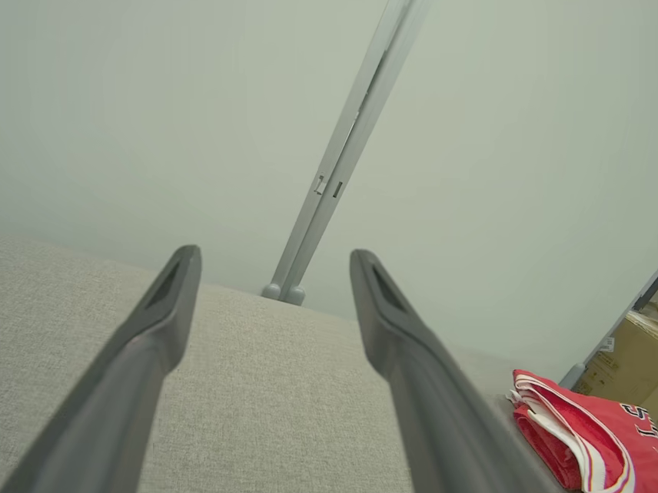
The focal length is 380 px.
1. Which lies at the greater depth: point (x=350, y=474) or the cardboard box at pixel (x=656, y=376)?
the cardboard box at pixel (x=656, y=376)
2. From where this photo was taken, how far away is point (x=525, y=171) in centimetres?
roughly 79.9 centimetres
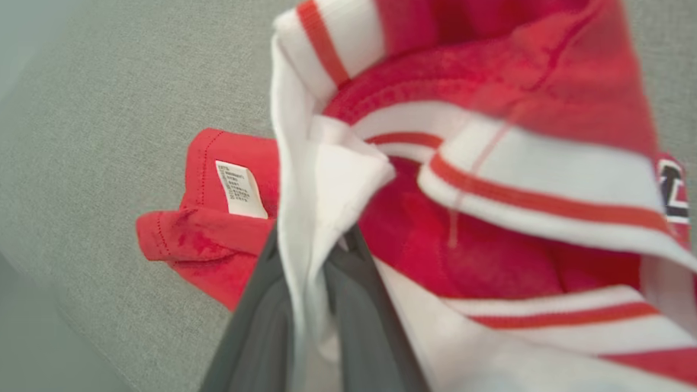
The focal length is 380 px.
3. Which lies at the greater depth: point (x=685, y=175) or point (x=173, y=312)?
point (x=173, y=312)
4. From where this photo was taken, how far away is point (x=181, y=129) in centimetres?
roughly 25.5 centimetres
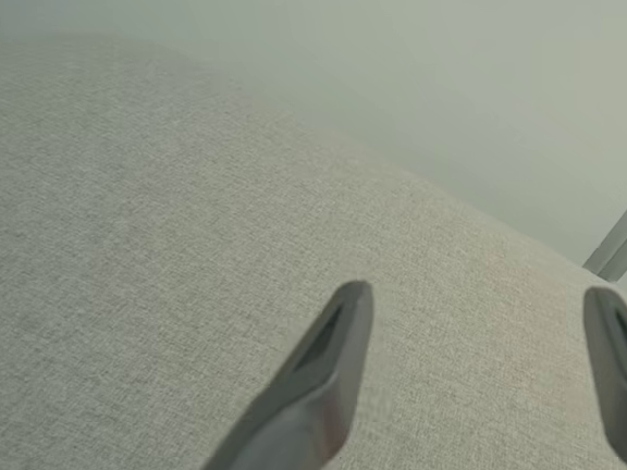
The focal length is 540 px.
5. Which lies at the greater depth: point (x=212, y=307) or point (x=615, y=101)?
point (x=615, y=101)
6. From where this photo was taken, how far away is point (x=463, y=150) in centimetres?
roughly 73.2 centimetres
